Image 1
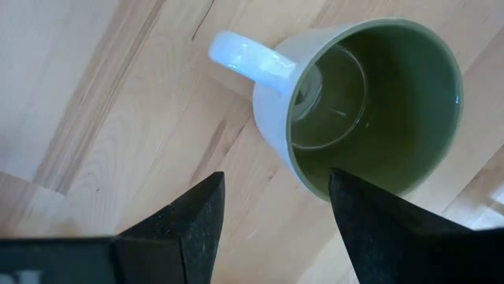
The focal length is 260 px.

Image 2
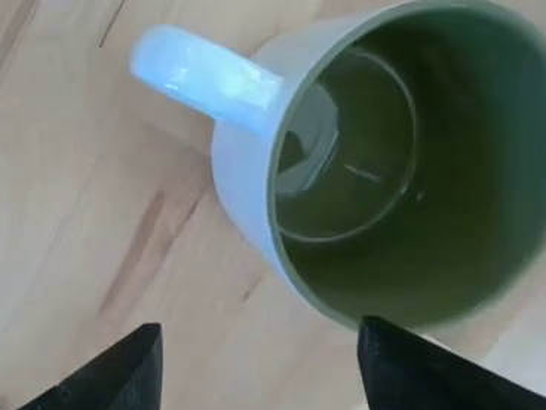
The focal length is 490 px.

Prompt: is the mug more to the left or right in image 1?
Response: right

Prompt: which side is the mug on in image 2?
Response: right

